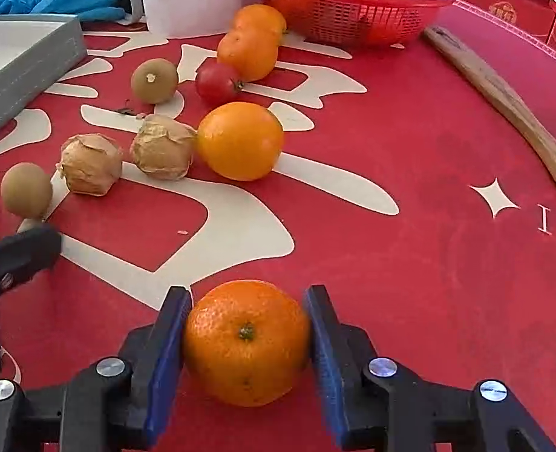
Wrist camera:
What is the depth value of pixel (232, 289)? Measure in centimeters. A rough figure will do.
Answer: 10 cm
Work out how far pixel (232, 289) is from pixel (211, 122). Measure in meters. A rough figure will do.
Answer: 0.08 m
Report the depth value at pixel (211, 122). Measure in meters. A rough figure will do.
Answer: 0.15 m
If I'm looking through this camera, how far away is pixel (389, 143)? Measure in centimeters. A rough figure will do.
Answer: 18 cm
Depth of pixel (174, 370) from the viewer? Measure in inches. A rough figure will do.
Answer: 4 in
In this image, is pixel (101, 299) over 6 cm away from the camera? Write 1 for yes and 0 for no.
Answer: 1
